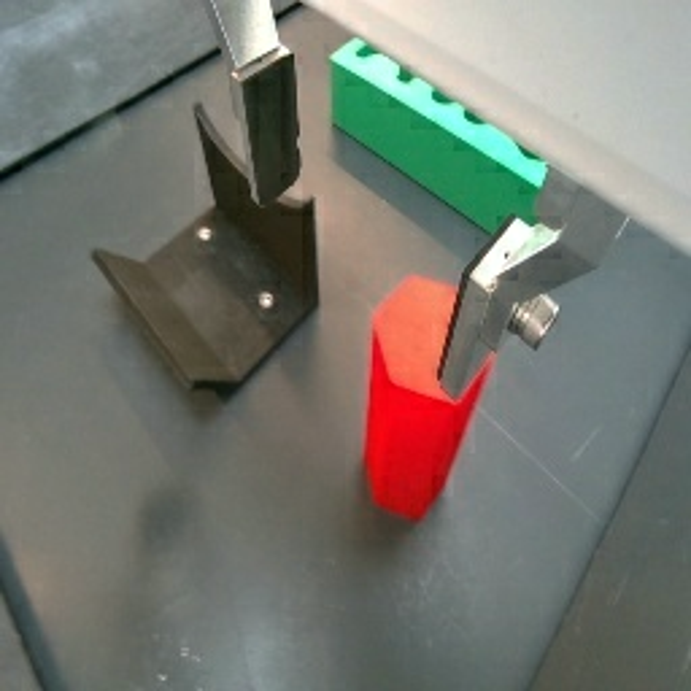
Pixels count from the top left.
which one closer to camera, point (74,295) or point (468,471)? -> point (468,471)
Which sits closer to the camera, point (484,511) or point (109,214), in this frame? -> point (484,511)
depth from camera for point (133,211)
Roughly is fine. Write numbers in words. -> thirty-six centimetres
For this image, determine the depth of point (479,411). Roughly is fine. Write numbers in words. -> twenty-seven centimetres
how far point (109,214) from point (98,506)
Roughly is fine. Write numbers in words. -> twenty centimetres
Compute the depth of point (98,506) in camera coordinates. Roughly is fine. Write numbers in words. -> twenty-five centimetres
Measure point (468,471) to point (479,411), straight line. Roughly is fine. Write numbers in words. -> three centimetres
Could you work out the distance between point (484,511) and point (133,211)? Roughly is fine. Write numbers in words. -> thirty-three centimetres
